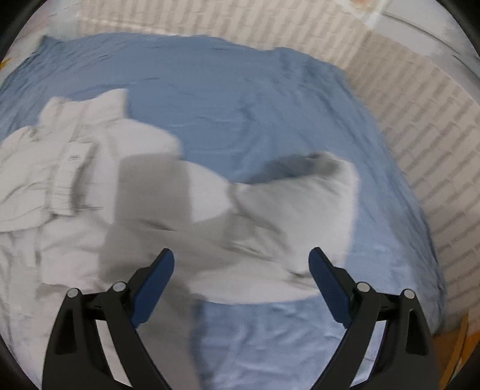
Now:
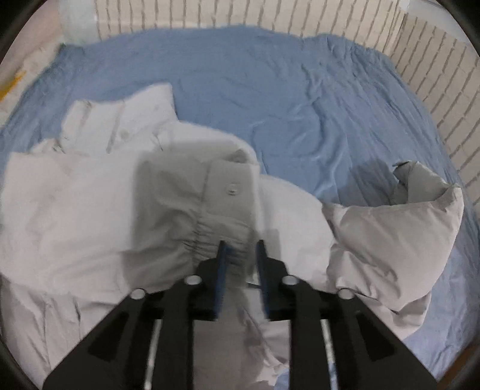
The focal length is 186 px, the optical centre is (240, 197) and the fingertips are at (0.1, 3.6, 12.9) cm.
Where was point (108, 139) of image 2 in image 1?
[73, 130]
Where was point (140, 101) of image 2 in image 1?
[100, 102]
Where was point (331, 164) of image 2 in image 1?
[245, 155]
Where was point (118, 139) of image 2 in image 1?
[82, 130]
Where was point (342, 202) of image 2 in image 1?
[247, 183]
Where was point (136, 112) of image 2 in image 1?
[96, 110]
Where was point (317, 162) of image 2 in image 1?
[232, 154]
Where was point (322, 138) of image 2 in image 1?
[243, 136]
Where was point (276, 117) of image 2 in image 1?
[205, 119]
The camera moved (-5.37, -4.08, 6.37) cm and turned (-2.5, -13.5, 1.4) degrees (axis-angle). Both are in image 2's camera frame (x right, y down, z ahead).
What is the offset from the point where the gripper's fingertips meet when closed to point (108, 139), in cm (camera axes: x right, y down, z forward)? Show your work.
Match in image 1: (73, 130)
Lens distortion: too large to triangulate
Depth ≈ 19.3 cm
Right of the camera ≈ -17.7 cm
Down from the camera ≈ -7.8 cm
Offset = (right, down, depth) − fingertips = (-17.7, -7.8, 19.3) − (0.1, 3.6, 12.9) = (-17.8, -11.4, 6.4) cm
Between the fingers? no
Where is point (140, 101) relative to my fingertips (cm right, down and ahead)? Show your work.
Match in image 1: (100, 102)
Lens distortion: too large to triangulate
Depth ≈ 22.2 cm
Right of the camera ≈ -14.9 cm
Down from the camera ≈ -14.4 cm
Offset = (right, down, depth) − fingertips = (-14.9, -14.4, 22.2) − (0.1, 3.6, 12.9) = (-15.0, -18.0, 9.3) cm
Between the fingers? no
